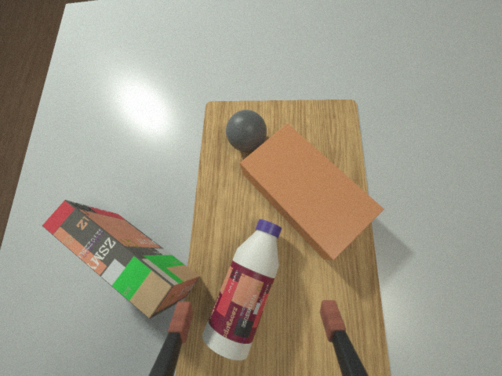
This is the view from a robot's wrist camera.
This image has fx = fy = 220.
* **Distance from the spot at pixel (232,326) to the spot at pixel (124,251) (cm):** 12.7
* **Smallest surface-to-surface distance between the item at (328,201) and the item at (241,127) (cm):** 0.7
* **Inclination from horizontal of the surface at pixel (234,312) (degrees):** 2
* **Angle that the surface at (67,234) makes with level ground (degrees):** 0
